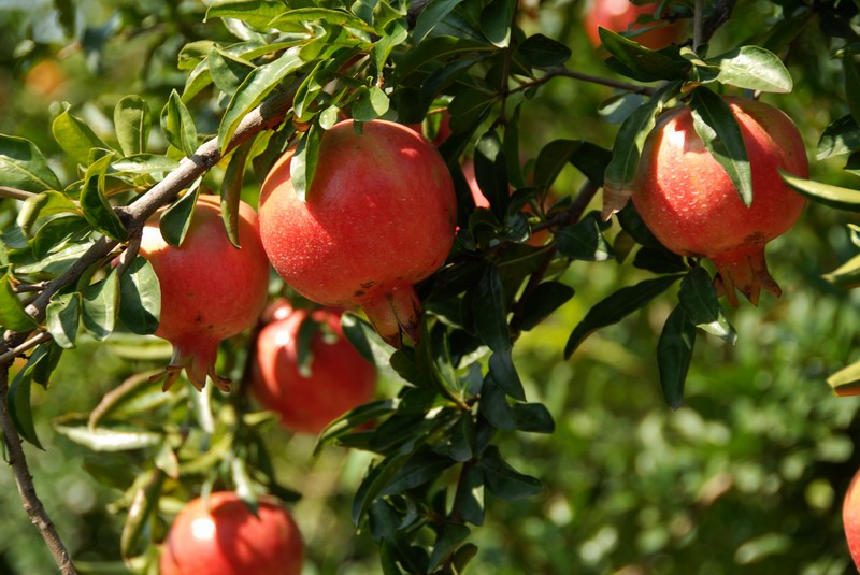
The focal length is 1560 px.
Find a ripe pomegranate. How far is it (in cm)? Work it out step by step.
Location: (362, 224)
Opposite edges: (352, 305), (375, 120)
Apparent size = sqrt((375 - 352)^2 + (305 - 120)^2) = 186 px
Real size: about 8.3 cm
Distance = focal length * real size / apparent size = 1560 * 8.3 / 186 = 69.6 cm
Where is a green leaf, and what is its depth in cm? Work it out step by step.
Location: (722, 139)
Opposite edges: (698, 88), (751, 202)
Apparent size = sqrt((751 - 698)^2 + (202 - 88)^2) = 126 px
Real size: about 5.4 cm
Distance = focal length * real size / apparent size = 1560 * 5.4 / 126 = 66.9 cm
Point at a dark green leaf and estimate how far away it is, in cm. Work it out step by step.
Location: (617, 307)
Opposite edges: (564, 346), (679, 275)
Apparent size = sqrt((679 - 564)^2 + (346 - 275)^2) = 135 px
Real size: about 6.9 cm
Distance = focal length * real size / apparent size = 1560 * 6.9 / 135 = 79.7 cm
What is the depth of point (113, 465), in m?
1.034
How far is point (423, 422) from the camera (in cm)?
81.9
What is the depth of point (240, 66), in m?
0.713
